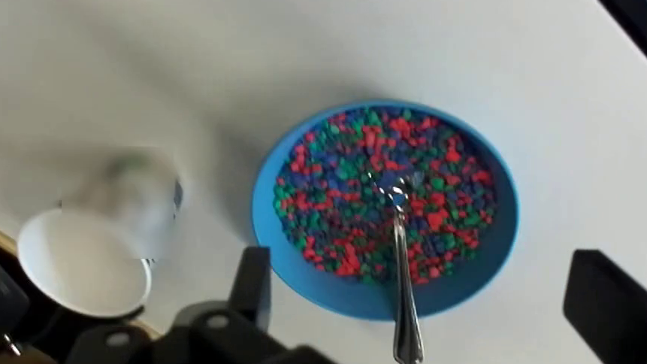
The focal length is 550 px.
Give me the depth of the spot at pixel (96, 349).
4.0 inches.
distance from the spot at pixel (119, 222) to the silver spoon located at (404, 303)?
7.9 inches.
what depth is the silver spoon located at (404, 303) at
15.4 inches.
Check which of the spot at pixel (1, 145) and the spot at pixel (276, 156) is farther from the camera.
The spot at pixel (1, 145).
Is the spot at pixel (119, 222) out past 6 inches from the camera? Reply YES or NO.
YES.
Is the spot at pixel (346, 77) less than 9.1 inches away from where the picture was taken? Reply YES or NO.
NO.
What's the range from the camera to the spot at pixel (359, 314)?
15.9 inches.
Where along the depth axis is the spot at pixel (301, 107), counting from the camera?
15.6 inches.
